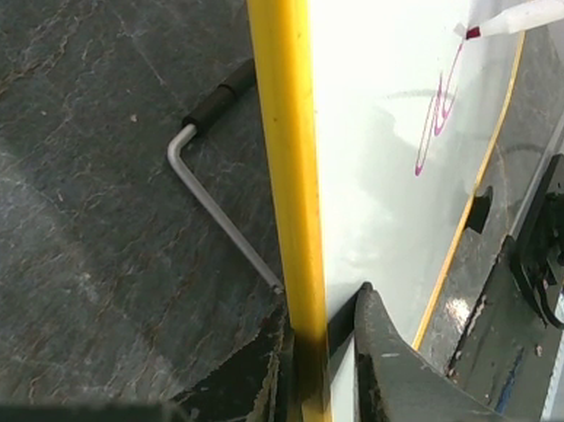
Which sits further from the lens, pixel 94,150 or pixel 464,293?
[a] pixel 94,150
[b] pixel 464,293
[b] pixel 464,293
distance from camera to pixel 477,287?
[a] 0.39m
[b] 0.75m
[a] 0.39m
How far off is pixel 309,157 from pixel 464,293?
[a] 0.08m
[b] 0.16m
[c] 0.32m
[c] 0.32m
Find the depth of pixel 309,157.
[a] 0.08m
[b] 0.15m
[a] 0.08m
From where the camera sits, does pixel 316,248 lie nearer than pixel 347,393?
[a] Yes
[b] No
[a] Yes
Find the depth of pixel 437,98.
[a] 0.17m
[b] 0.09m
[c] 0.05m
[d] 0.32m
[a] 0.17m
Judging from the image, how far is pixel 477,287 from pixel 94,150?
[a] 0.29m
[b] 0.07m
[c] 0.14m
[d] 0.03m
[a] 0.29m
